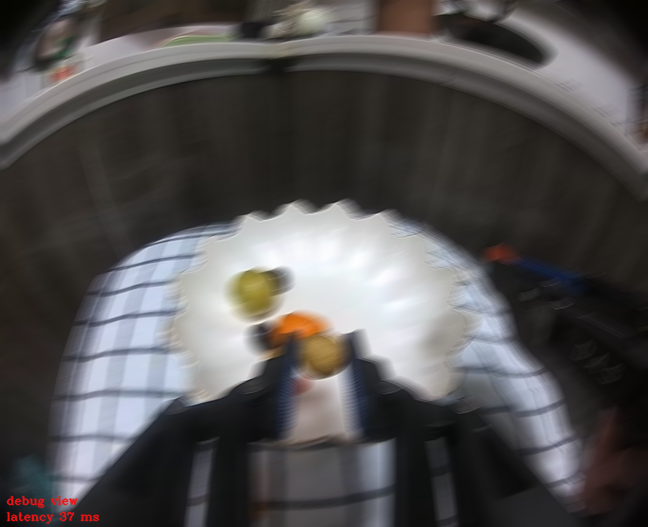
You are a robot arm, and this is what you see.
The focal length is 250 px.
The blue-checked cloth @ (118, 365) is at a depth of 7.9 inches.
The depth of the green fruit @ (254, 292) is 9.4 inches.
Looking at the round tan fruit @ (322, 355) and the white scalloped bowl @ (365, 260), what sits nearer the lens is the round tan fruit.
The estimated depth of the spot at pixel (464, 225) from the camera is 16.2 inches.
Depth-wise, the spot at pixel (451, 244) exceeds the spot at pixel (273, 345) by 9.2 inches.
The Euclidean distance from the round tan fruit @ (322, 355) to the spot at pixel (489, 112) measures 17.0 inches.
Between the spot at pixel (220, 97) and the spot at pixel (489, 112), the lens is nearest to the spot at pixel (489, 112).
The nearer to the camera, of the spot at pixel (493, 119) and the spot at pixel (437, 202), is the spot at pixel (493, 119).
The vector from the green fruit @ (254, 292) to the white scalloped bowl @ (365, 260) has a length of 5.8 inches.
